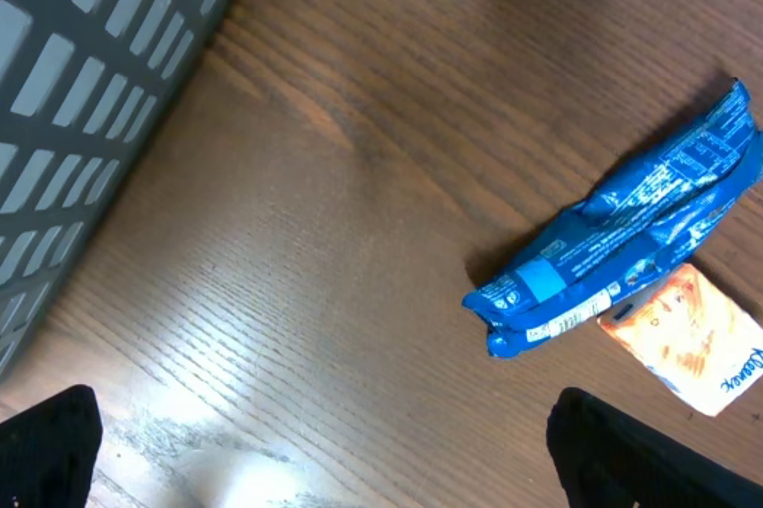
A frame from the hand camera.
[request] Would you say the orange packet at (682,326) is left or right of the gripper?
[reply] right
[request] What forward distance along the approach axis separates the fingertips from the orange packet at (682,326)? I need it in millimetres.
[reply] 135 millimetres
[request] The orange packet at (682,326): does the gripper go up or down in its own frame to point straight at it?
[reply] down
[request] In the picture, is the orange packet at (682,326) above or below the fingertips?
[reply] above
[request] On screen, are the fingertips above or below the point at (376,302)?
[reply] below
